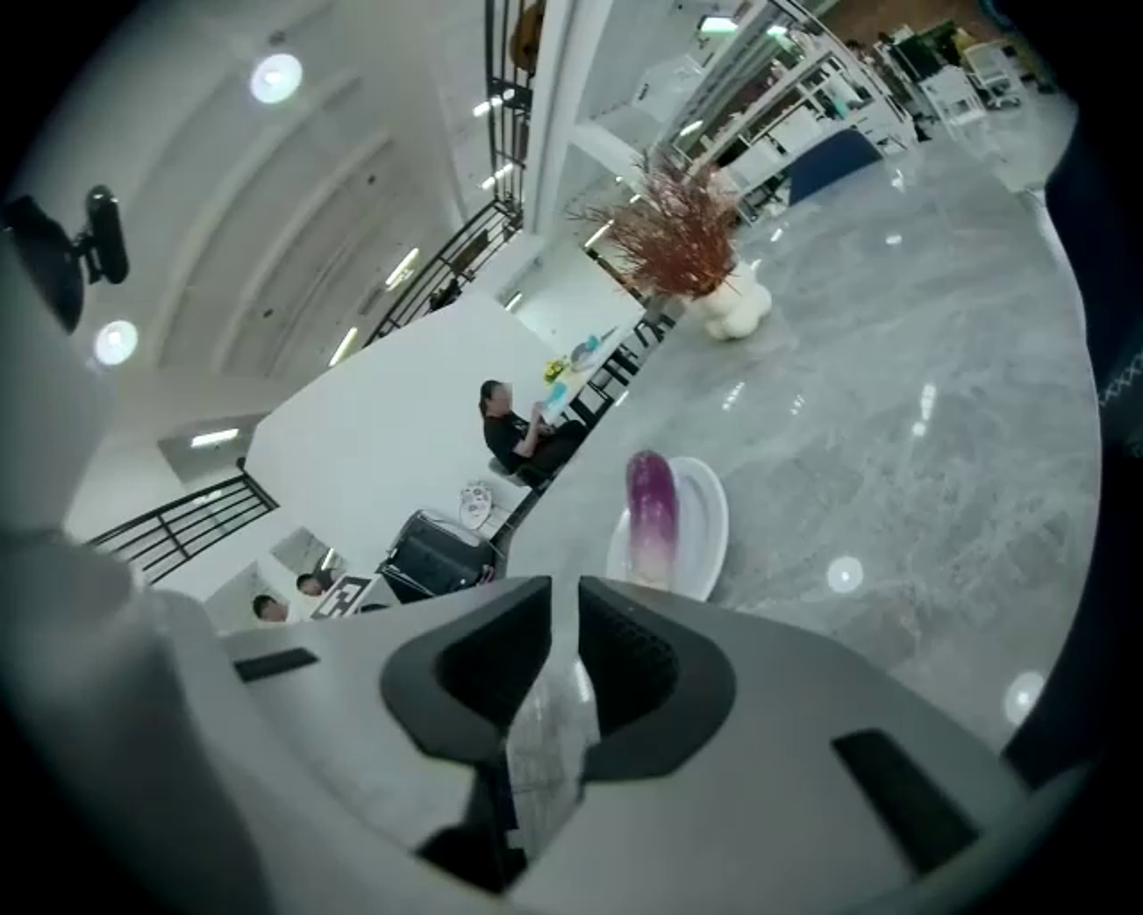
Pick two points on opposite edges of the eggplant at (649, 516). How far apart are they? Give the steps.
Real span ≈ 4.2 cm
Edge pixels: (629, 516), (677, 516)
Span in pixels = 677 - 629 = 48 px
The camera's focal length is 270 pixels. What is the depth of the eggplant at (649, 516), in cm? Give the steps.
Depth = focal length × real span / span in pixels = 270 × 4.2 / 48 = 23.6 cm
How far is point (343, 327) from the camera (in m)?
5.285
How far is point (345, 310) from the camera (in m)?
4.951
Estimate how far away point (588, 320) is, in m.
5.403
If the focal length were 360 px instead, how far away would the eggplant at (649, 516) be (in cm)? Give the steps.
Depth = focal length × real span / span in pixels = 360 × 4.2 / 48 = 31.5 cm
